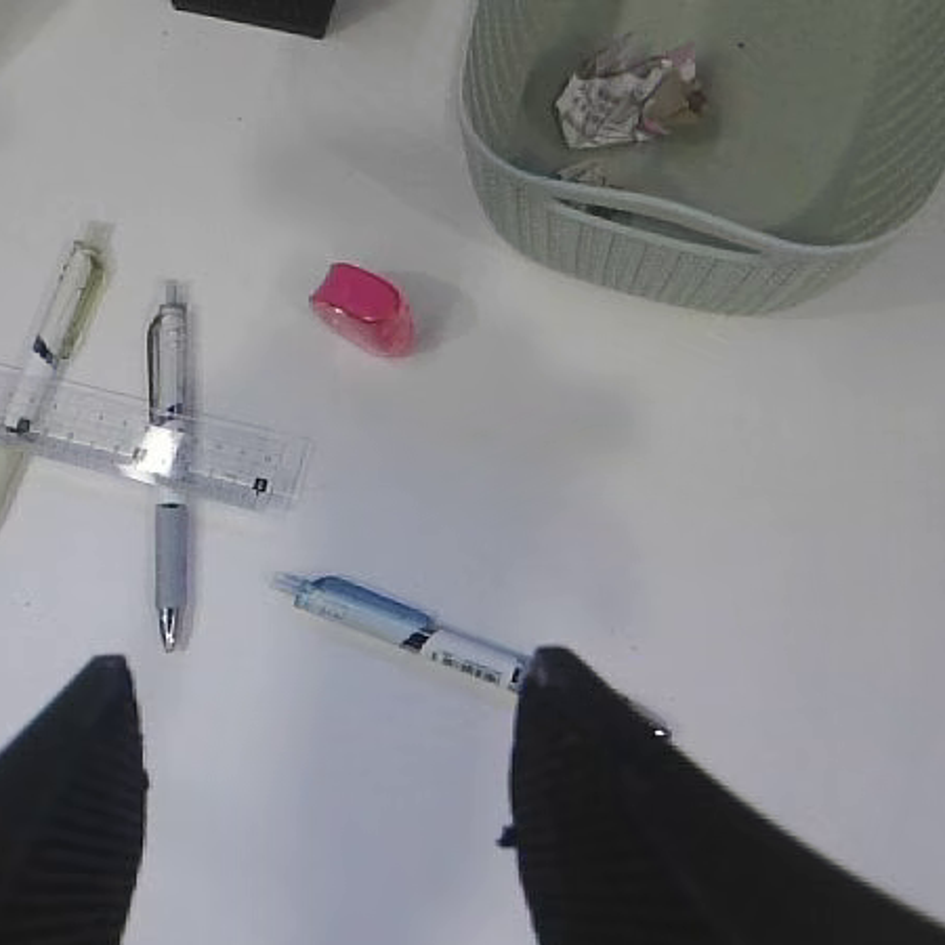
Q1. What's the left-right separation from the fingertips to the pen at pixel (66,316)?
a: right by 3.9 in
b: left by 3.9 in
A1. b

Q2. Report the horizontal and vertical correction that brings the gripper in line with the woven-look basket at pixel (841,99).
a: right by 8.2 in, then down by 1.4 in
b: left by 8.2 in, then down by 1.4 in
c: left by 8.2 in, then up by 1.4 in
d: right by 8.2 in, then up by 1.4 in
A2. d

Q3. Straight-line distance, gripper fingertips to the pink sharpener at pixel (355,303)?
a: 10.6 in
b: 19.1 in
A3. a

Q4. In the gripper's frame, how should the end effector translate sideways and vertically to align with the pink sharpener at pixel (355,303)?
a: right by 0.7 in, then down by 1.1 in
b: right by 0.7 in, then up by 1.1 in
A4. a

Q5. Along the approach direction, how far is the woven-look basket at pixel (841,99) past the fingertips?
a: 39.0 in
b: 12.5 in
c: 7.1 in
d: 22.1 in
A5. b

